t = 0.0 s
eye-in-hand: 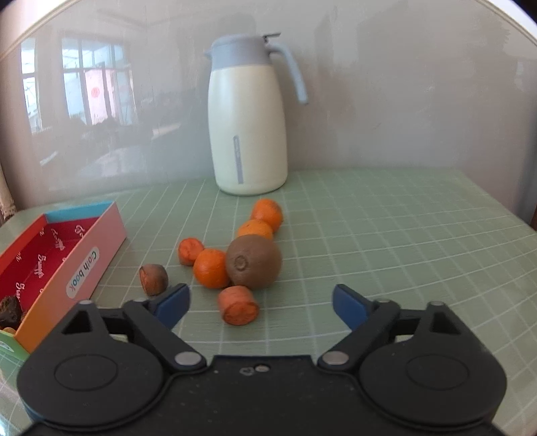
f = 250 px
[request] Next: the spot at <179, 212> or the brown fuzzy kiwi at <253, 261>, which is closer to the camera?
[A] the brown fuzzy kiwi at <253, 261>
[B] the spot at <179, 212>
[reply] A
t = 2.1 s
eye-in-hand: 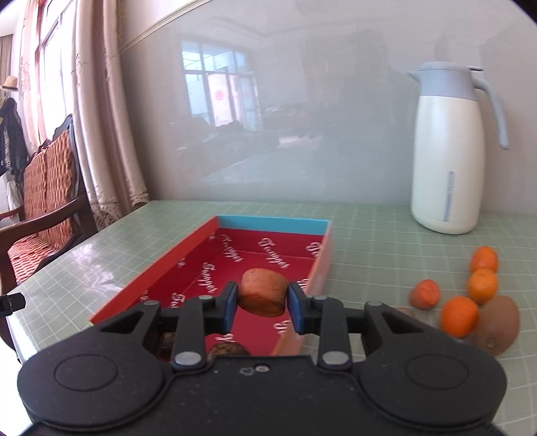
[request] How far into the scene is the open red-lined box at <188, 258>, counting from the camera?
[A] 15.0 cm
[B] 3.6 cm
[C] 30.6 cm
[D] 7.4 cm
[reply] C
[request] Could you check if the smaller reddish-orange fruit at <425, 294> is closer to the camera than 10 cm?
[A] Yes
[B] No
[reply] B
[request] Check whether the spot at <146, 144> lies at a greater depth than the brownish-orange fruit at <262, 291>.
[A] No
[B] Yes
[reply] B
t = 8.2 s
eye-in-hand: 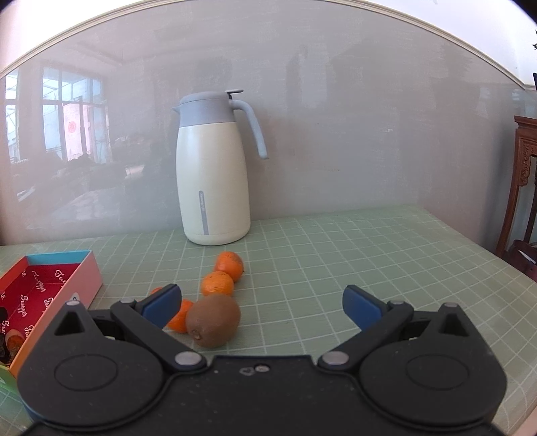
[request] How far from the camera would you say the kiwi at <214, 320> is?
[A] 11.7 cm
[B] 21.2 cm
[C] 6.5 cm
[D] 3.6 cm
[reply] B
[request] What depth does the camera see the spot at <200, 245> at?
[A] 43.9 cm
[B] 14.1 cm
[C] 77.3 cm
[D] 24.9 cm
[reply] A
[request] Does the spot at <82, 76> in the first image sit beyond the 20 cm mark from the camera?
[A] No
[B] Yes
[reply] B
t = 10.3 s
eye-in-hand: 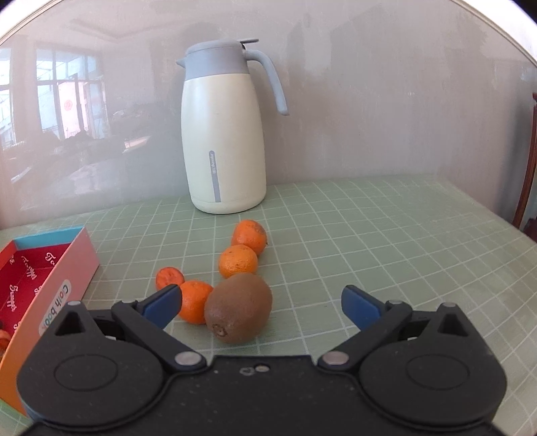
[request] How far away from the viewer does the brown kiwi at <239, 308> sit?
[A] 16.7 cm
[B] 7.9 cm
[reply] A
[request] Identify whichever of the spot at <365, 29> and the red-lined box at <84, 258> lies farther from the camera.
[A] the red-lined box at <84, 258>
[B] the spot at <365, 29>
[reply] B
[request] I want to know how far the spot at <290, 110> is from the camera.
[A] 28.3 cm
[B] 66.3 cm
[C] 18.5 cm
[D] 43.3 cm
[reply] D
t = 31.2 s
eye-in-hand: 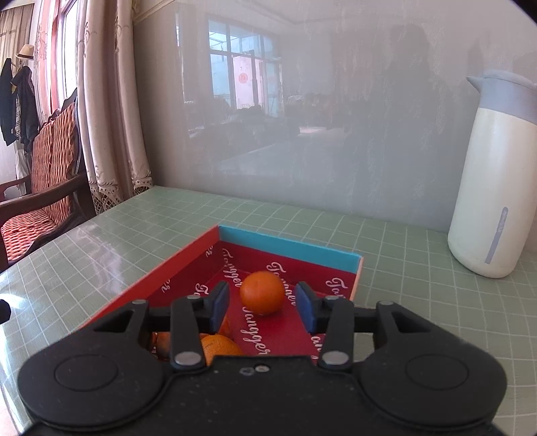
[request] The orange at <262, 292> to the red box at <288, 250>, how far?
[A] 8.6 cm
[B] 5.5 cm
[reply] B
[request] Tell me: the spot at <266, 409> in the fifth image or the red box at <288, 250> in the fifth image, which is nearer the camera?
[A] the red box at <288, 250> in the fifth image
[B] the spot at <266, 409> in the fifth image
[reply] B
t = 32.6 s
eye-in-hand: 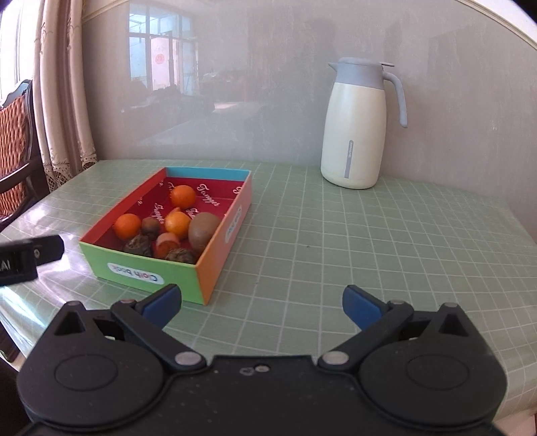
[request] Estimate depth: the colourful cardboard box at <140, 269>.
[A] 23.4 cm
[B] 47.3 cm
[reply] A
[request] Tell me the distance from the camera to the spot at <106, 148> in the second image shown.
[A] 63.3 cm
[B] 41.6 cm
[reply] A
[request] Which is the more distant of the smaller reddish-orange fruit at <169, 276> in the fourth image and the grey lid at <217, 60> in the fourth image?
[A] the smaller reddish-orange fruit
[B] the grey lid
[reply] B
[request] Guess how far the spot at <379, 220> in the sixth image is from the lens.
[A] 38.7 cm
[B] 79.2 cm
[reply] A
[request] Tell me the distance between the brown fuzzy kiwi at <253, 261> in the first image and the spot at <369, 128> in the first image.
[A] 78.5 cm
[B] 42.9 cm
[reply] B
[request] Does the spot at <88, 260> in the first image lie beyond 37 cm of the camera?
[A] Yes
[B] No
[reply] B
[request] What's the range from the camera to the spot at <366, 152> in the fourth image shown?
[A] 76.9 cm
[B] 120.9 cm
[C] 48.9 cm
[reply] C
